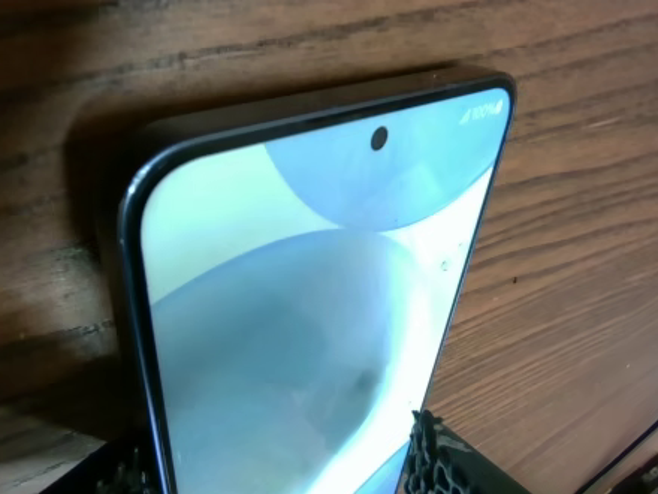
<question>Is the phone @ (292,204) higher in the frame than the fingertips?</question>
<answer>yes</answer>
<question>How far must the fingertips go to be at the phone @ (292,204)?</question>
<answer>0.051 m</answer>
